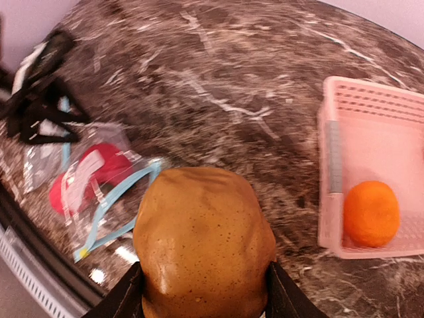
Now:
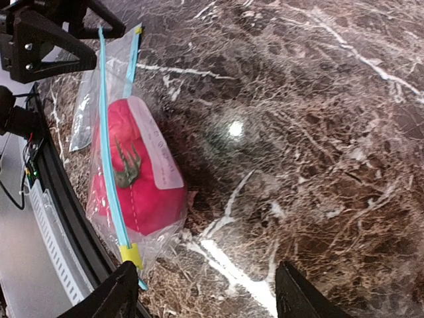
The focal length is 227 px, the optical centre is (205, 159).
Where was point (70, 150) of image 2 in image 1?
[25, 191]
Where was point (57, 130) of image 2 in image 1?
[8, 179]
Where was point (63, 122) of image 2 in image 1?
[13, 170]
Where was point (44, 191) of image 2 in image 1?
[6, 230]
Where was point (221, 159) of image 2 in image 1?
hidden
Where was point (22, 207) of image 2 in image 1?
out of view
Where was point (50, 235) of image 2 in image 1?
[19, 264]
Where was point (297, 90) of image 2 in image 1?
[172, 129]
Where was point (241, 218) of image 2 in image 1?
hidden
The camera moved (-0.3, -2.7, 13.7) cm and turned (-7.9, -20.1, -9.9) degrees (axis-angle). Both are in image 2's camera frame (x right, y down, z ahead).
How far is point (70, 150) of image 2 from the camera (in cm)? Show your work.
In image 1: (25, 191)
Lens distortion: too large to triangulate
Estimated depth ≈ 31.7 cm
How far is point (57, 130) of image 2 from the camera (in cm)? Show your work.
In image 1: (8, 179)
Lens distortion: too large to triangulate
Estimated depth ≈ 36.1 cm
